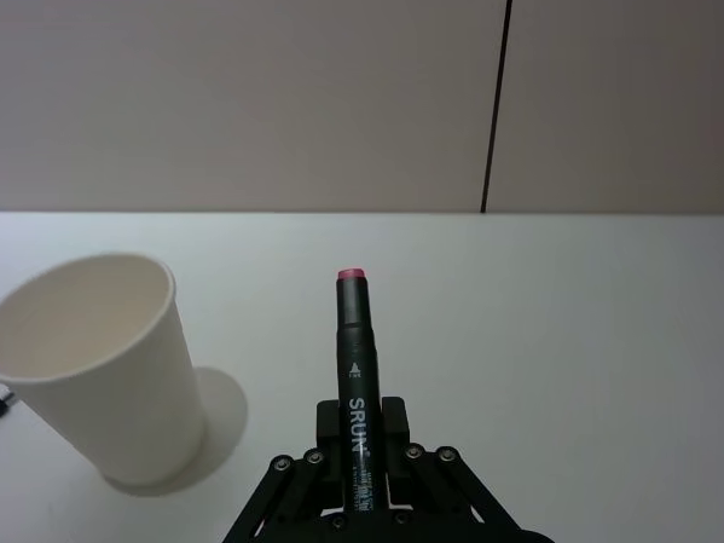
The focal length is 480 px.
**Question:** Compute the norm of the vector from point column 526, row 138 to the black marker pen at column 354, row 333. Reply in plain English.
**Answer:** roughly 35 centimeters

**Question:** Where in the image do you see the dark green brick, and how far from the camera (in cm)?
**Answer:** I'd need a view that shows the dark green brick, and this one doesn't.

